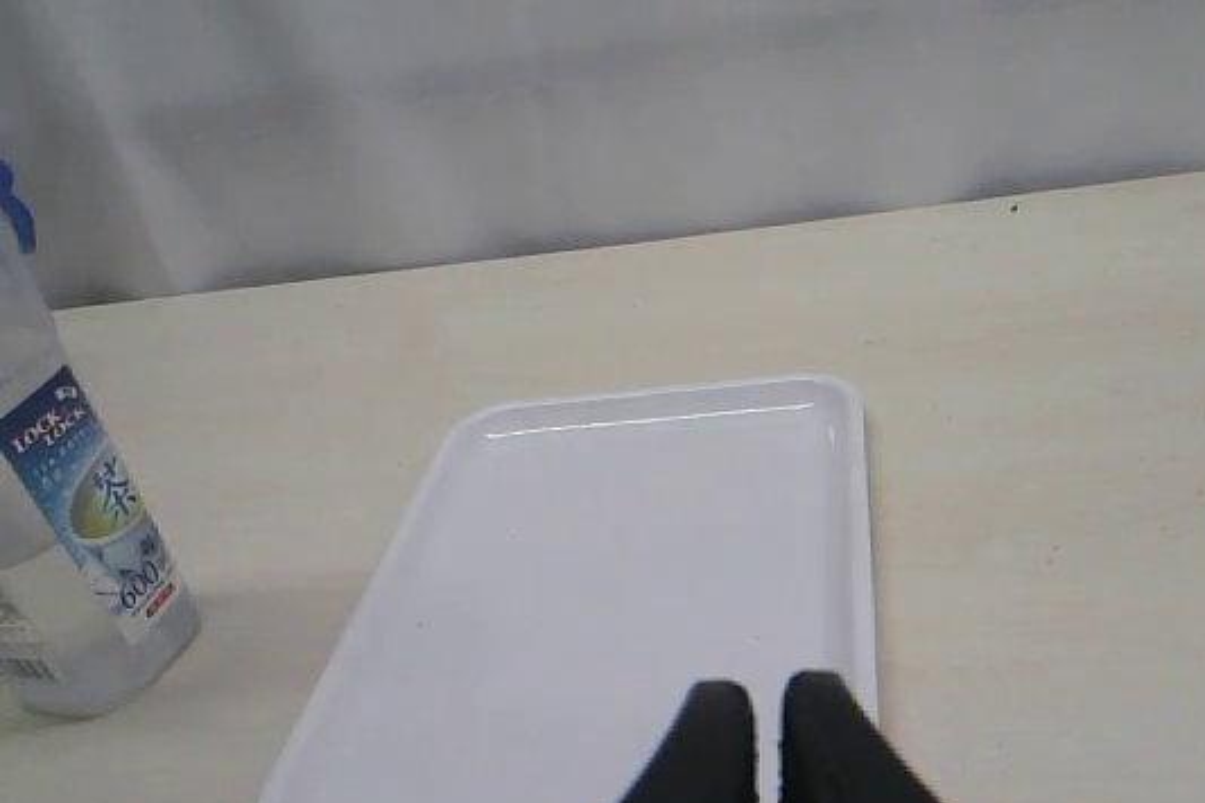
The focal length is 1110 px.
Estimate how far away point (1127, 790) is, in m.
0.329
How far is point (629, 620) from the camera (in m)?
0.417
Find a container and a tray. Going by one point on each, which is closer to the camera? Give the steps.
Container: pixel (68, 544), depth ~ 38.1 cm
Tray: pixel (611, 589), depth ~ 43.4 cm
Compare the depths: 38.1 < 43.4
Closer: container
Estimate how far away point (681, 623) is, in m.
0.413
